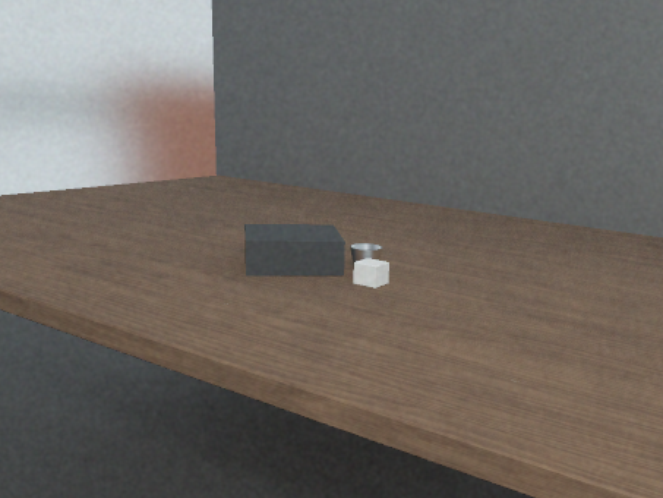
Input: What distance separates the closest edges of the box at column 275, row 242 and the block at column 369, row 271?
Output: roughly 3.6 centimetres
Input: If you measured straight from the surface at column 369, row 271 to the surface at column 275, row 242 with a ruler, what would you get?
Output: roughly 14.2 centimetres
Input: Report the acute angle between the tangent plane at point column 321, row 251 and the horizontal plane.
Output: roughly 90°
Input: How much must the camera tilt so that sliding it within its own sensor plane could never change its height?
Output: roughly 78°
